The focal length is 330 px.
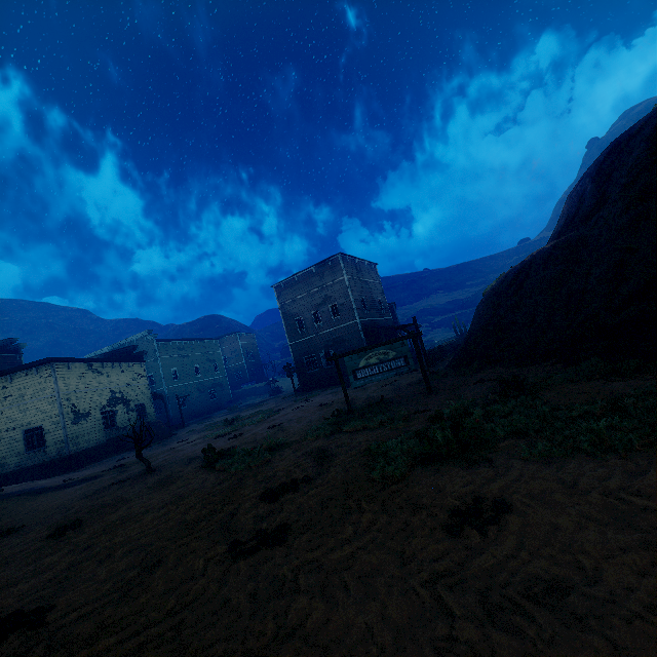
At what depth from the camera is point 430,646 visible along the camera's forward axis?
2.11 m

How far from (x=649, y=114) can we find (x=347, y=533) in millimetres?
15591

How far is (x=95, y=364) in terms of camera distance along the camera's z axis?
2527cm

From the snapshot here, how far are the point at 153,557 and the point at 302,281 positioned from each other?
27759mm

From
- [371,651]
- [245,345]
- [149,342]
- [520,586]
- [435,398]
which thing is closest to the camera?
[371,651]

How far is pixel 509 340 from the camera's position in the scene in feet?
38.9

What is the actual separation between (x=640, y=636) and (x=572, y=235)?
438 inches

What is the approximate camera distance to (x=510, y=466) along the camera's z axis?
4.30 m

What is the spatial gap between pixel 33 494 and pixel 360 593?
15132 mm

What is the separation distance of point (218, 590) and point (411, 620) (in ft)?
6.87

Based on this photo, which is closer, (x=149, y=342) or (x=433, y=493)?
(x=433, y=493)

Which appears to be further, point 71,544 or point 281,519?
point 71,544

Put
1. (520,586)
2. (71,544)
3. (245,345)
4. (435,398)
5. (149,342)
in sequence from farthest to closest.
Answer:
(245,345) → (149,342) → (435,398) → (71,544) → (520,586)

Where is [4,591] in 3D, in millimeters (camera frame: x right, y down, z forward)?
(-4753, 3864, 4820)

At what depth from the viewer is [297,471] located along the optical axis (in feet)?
22.0

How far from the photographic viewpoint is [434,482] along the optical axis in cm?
443

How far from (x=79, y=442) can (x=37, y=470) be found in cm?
263

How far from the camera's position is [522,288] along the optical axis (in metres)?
11.8

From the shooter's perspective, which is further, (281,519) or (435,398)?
(435,398)

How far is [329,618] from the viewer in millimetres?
2586

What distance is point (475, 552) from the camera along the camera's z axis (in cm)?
288

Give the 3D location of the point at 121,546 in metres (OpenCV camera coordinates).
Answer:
(-3.36, 3.55, 5.34)

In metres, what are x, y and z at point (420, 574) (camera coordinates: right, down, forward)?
(0.77, 2.05, 2.74)
